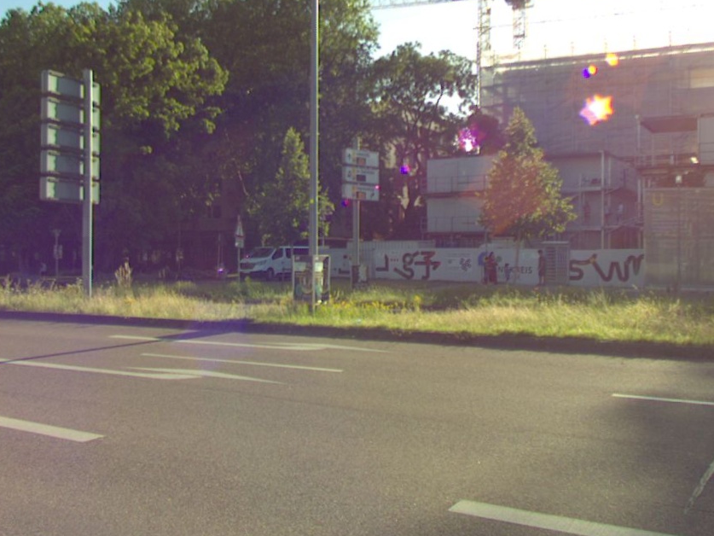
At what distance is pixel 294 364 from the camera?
1046cm

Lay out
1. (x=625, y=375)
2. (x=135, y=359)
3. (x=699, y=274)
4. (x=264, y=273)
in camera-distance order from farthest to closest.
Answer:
1. (x=264, y=273)
2. (x=699, y=274)
3. (x=135, y=359)
4. (x=625, y=375)

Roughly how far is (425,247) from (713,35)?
128 feet

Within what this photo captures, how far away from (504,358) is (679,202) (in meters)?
28.0

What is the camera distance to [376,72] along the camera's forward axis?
76.0 metres

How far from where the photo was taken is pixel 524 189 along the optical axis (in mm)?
29701

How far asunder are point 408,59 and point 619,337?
226 feet

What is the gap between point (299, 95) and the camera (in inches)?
2367

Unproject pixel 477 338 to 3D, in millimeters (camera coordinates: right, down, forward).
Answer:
(1661, 951, 12280)

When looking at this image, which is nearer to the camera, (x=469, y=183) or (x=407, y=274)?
(x=407, y=274)

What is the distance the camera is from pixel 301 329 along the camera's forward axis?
1365 cm

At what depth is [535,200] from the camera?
1163 inches

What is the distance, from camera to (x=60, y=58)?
4821 cm

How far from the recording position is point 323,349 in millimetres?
11947

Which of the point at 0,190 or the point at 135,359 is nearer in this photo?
the point at 135,359

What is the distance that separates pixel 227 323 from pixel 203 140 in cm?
4985

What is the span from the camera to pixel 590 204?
66.9 meters

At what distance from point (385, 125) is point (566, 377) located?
6104cm

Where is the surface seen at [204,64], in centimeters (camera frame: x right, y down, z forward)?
(-986, -1278, 5374)

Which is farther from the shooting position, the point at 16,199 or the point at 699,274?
the point at 16,199

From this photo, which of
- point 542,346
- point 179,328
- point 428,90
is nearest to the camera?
point 542,346

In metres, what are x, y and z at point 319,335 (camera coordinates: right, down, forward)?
(-0.62, 1.02, 13.45)

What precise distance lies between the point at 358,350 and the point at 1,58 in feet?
223
